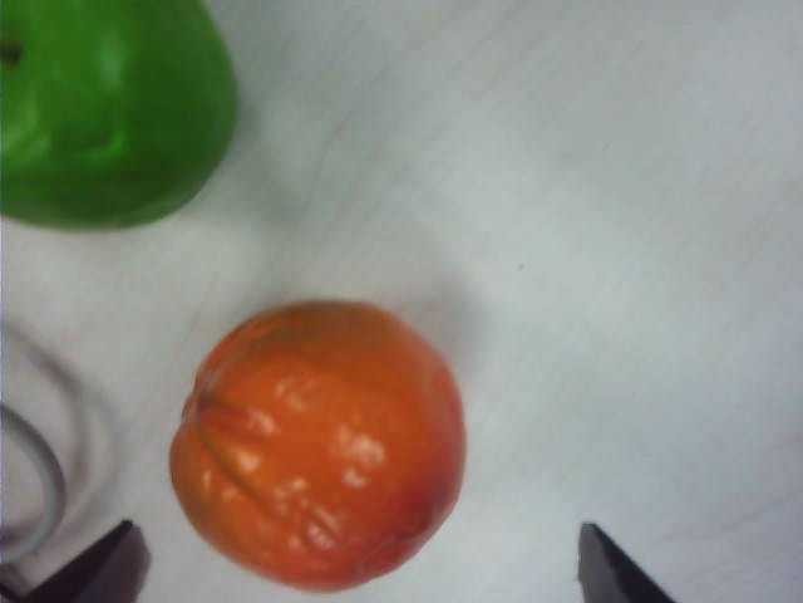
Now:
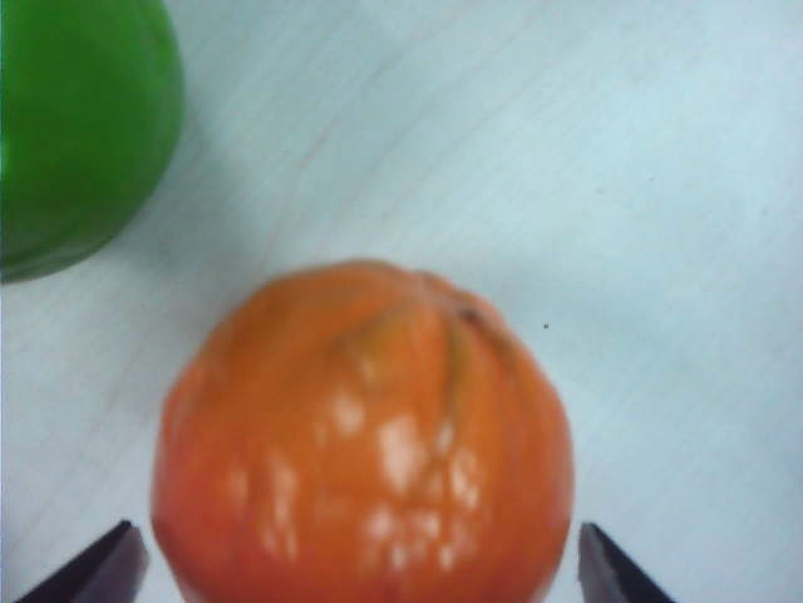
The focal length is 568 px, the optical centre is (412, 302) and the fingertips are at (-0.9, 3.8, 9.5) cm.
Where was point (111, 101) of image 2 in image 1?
[185, 105]
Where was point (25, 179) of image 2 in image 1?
[134, 157]
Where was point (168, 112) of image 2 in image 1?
[225, 110]
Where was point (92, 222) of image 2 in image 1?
[176, 185]
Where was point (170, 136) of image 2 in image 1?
[227, 127]
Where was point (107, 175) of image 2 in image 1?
[185, 153]
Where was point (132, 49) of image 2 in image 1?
[197, 69]
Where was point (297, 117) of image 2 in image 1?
[322, 110]
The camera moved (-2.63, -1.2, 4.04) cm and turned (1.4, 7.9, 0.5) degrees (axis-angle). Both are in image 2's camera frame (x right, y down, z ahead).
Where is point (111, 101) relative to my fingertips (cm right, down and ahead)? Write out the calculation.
Match in image 1: (185, 105)
Lens distortion: small, but the parallax is too slight for a reliable depth
Depth ≈ 8.7 cm
Right of the camera = (x - centre x) · depth / focal length = (111 - 412) · 8.7 / 568 = -4.6 cm
Down from the camera = (y - centre y) · depth / focal length = (101 - 302) · 8.7 / 568 = -3.1 cm
From the fingertips = (right, down, depth) - fingertips = (-4.6, -3.1, 8.7) - (-0.9, 3.8, 9.5) = (-3.7, -6.9, -0.8) cm
Would closing now pinch that exact spot? no
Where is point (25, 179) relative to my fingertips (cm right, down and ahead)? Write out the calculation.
Match in image 1: (134, 157)
Lens distortion: small, but the parallax is too slight for a reliable depth
Depth ≈ 8.0 cm
Right of the camera = (x - centre x) · depth / focal length = (25 - 412) · 8.0 / 568 = -5.5 cm
Down from the camera = (y - centre y) · depth / focal length = (179 - 302) · 8.0 / 568 = -1.7 cm
From the fingertips = (right, down, depth) - fingertips = (-5.5, -1.7, 8.0) - (-0.9, 3.8, 9.5) = (-4.6, -5.5, -1.5) cm
Would closing now pinch that exact spot? no
